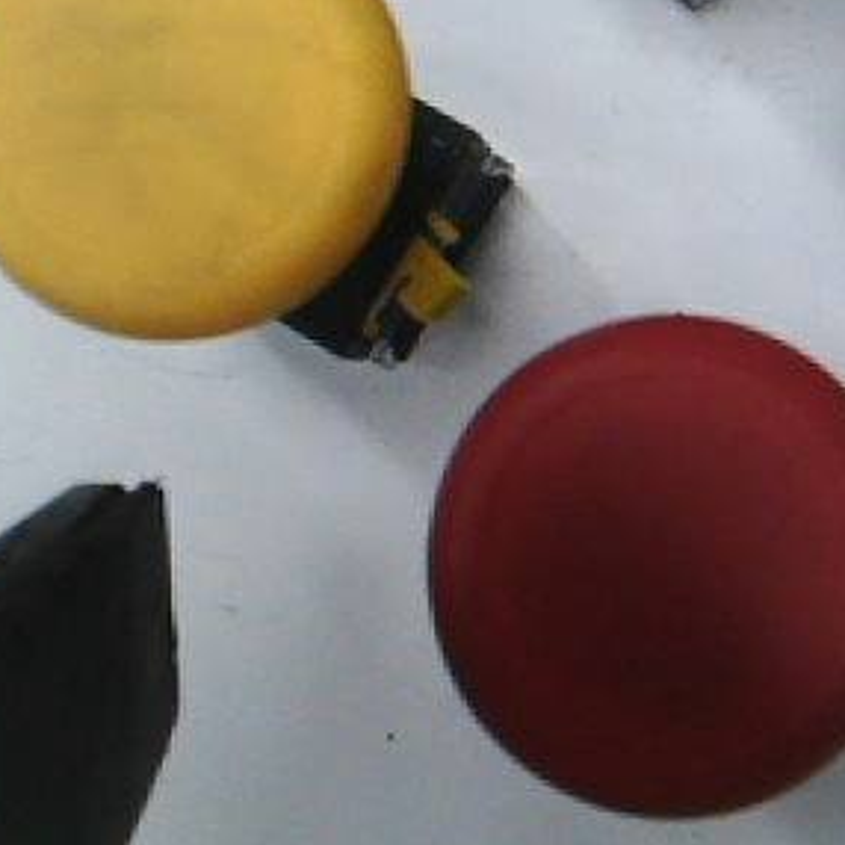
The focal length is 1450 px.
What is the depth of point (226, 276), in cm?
11.6
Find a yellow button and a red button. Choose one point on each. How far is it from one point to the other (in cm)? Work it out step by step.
Yellow button: pixel (178, 110), depth ≈ 11.7 cm
Red button: pixel (675, 527), depth ≈ 11.2 cm
Gap in the image plane ≈ 5.2 cm
Depth gap = 11.7 - 11.2 = 0.5 cm
Straight-line distance = √(gap in the image plane² + depth gap²) = √(5.2² + 0.5²) = 5.2 cm
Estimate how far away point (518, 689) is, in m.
0.111
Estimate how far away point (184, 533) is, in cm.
18.8
